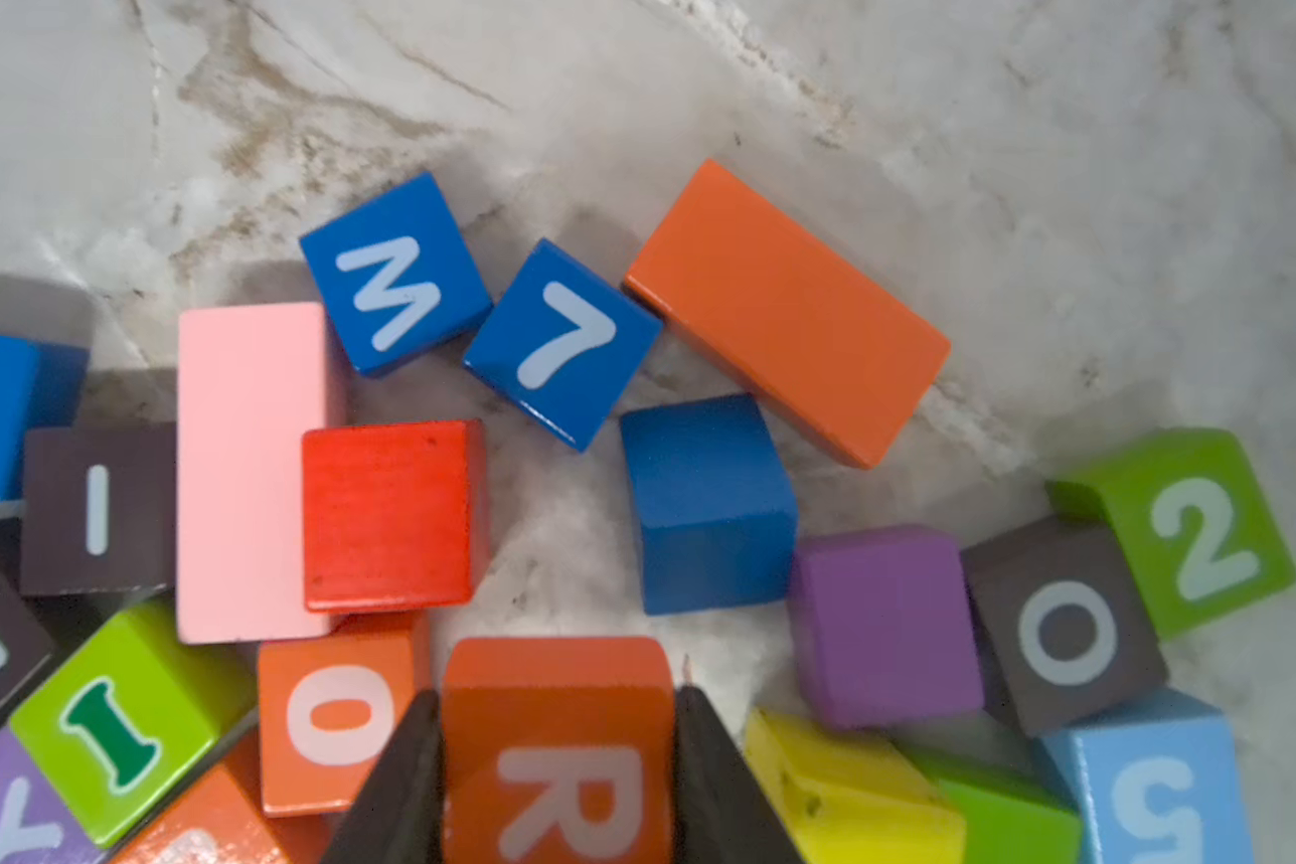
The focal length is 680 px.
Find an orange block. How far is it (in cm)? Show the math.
Location: (746, 283)
Edges: (662, 222), (913, 413)
Apparent size = sqrt((913 - 662)^2 + (413 - 222)^2) = 315 px
Actual size ≈ 5.9 cm
Distance = focal length * actual size / apparent size = 680 * 5.9 / 315 = 12.7 cm
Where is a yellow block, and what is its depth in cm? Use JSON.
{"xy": [872, 824], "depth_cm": 11.0}
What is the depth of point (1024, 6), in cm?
15.4
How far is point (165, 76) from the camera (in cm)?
15.4
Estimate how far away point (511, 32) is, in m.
0.154
